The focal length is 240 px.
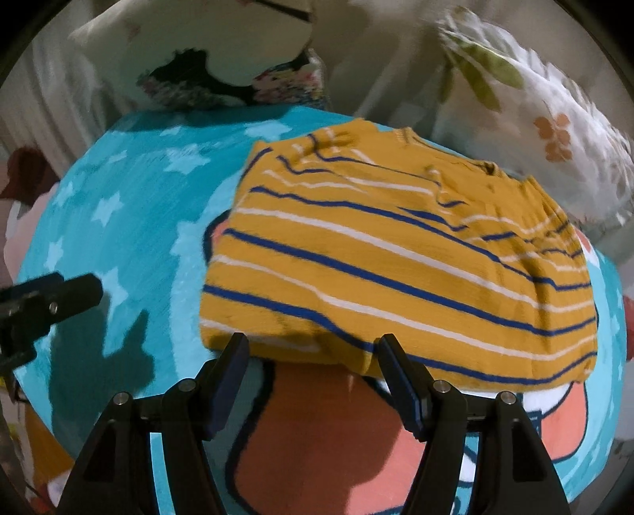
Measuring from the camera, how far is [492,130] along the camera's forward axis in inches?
8.17

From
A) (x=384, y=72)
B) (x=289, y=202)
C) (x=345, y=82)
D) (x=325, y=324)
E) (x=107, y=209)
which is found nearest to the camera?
(x=325, y=324)

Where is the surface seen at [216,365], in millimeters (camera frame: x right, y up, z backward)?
(-38, -37, -86)

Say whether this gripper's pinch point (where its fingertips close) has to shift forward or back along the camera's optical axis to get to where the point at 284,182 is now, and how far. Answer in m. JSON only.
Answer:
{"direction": "forward", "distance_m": 0.050}

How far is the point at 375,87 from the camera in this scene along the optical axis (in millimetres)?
267

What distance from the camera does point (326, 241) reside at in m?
0.14

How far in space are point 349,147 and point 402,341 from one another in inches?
7.33

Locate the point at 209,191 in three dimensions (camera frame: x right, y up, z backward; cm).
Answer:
(-10.1, 7.8, -21.3)

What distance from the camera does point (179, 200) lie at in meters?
0.21

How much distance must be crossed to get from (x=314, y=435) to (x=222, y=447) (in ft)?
0.21

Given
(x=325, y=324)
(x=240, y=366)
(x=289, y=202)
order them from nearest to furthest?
(x=240, y=366) < (x=325, y=324) < (x=289, y=202)

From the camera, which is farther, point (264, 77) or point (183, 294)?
point (264, 77)

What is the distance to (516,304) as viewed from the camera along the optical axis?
0.13 meters

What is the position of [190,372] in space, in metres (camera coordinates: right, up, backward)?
(-0.086, -0.071, -0.146)

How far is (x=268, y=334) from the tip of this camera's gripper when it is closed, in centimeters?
2.6

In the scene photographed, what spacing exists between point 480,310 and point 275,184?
0.17 m

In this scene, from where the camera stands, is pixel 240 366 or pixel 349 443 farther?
pixel 349 443

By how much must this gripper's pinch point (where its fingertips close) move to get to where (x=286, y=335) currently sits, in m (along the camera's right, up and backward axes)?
(-0.016, 0.003, 0.001)

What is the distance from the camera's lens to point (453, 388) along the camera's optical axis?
0.07 m

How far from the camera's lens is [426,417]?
2.41 inches

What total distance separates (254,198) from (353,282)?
0.10 metres

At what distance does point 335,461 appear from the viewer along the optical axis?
0.411 feet

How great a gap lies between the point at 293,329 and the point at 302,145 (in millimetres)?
164

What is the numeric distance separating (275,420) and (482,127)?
381 millimetres

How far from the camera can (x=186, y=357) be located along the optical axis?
15.0 cm

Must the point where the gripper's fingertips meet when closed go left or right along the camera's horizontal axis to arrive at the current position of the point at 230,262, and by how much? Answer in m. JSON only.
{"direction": "left", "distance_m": 0.052}
